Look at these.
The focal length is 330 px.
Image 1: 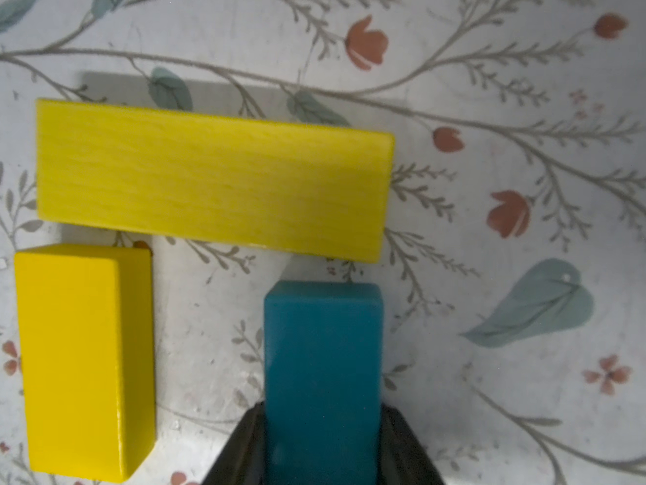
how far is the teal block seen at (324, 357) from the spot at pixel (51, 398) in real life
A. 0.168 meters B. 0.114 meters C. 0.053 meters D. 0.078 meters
D

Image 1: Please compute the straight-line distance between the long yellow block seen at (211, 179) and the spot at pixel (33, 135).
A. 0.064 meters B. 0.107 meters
A

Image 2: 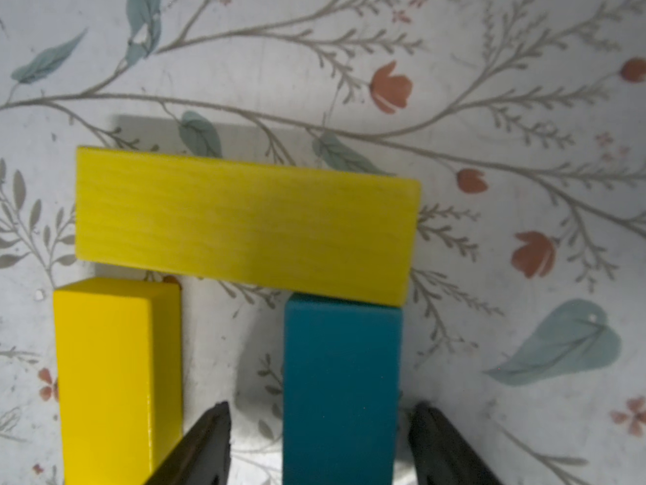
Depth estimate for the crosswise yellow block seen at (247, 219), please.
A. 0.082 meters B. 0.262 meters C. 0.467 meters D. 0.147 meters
A

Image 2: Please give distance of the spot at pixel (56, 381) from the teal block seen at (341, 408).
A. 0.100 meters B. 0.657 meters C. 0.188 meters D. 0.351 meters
A

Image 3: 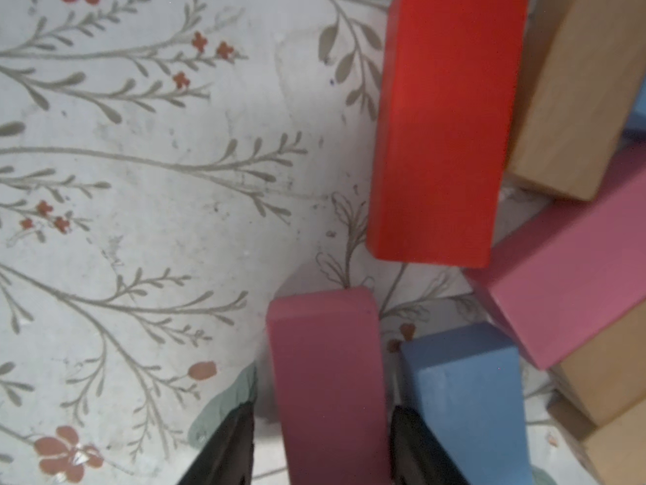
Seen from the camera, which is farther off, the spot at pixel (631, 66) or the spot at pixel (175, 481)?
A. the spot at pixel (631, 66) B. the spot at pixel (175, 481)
B

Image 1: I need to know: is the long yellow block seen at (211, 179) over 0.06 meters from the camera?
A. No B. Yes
B

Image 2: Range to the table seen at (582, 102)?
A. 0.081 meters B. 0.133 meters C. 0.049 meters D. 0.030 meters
A

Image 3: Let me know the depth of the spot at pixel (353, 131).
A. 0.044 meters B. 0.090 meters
B

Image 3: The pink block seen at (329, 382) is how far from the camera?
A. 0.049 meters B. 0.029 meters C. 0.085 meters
C

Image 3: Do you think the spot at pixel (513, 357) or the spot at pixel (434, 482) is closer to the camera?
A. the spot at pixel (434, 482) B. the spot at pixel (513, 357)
A

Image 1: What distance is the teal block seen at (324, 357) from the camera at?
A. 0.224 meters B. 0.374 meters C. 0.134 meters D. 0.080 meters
D

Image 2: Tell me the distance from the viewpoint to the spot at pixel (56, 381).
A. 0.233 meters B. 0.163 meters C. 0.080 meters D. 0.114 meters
D

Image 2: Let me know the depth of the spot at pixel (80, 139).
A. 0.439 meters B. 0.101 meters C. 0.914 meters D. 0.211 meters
B

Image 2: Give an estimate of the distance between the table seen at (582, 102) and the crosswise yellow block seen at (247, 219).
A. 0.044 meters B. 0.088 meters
B

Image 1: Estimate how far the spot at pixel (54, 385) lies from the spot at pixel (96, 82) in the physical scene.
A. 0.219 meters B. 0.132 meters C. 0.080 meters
C

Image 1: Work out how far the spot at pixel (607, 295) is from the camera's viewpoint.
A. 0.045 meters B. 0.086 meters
B

